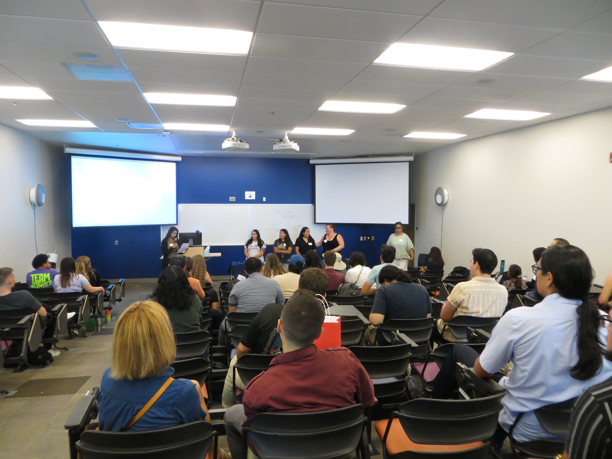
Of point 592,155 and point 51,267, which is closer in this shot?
point 592,155

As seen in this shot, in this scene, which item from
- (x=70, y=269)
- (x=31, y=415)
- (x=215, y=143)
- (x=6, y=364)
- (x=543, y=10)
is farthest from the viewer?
(x=215, y=143)

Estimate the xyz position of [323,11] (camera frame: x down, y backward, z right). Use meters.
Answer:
(-1.56, -2.79, 0.13)

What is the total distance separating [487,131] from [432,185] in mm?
2755

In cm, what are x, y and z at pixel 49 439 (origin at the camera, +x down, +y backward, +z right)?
(159, -296, -194)

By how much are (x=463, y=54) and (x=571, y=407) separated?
10.1 feet

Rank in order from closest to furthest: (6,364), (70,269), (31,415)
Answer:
(31,415) → (6,364) → (70,269)

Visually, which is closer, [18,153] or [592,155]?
[592,155]

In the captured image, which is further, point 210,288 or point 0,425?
point 210,288

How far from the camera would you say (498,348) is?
1818mm

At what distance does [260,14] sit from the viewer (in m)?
2.84

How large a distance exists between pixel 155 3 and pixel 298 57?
4.47 ft

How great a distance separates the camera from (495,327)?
1964 millimetres

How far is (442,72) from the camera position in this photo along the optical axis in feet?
13.2

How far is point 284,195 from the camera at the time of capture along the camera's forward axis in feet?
36.8

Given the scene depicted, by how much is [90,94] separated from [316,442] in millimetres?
4912

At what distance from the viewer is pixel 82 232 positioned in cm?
997

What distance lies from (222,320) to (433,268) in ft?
17.3

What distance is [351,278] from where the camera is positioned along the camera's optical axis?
17.2ft

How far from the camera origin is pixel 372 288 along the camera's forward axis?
15.9 feet

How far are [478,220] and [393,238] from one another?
2.07 meters

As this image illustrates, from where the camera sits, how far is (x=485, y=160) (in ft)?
26.3

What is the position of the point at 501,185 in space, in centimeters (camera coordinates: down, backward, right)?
(-84, -754, 378)
